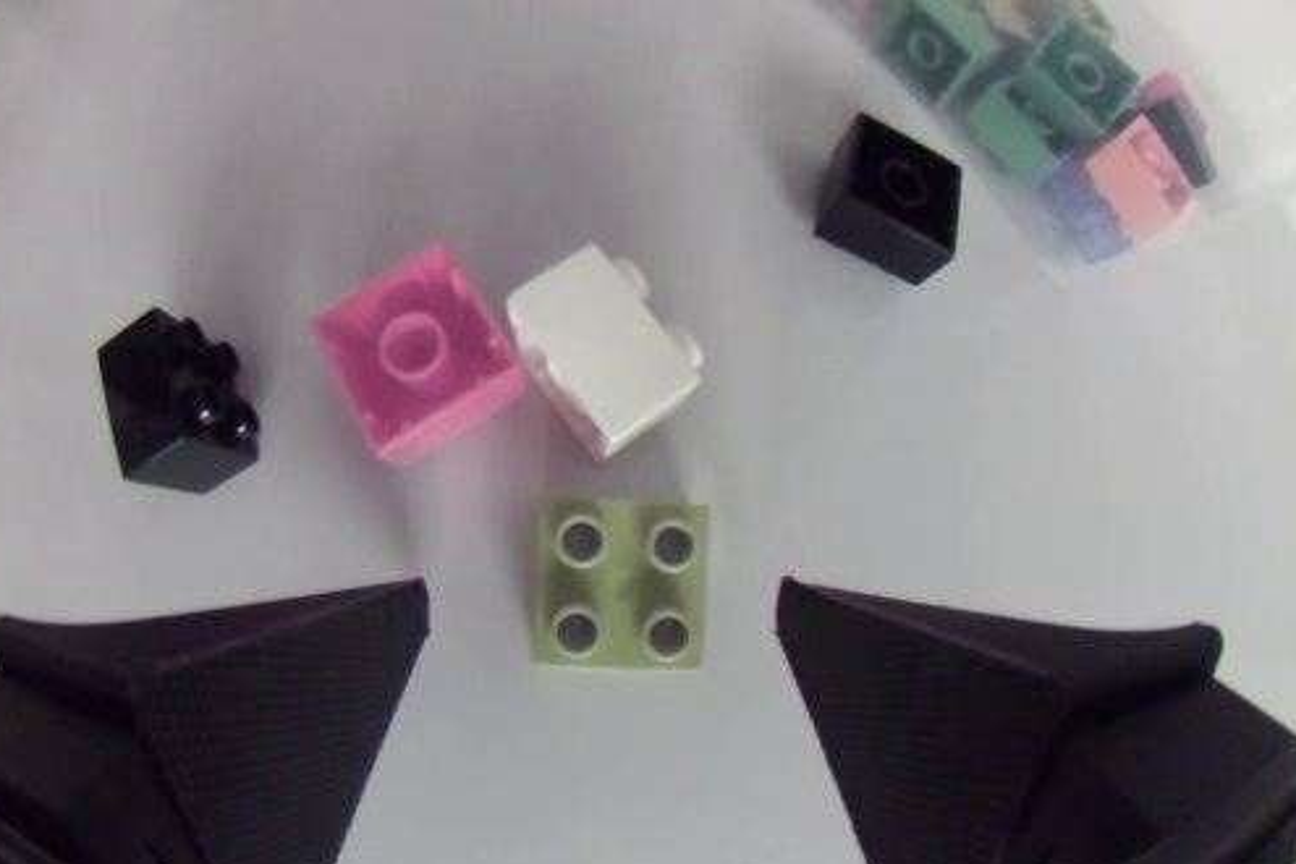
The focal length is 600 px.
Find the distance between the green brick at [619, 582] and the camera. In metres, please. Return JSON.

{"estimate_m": 0.103}

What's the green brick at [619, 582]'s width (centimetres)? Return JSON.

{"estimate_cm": 3.0}

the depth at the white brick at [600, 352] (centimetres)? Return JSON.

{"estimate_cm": 10.0}

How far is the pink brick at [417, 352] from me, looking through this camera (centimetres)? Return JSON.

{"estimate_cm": 11.0}

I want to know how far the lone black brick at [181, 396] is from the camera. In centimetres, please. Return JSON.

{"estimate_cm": 9.3}

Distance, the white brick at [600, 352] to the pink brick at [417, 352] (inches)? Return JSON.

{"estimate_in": 1.5}

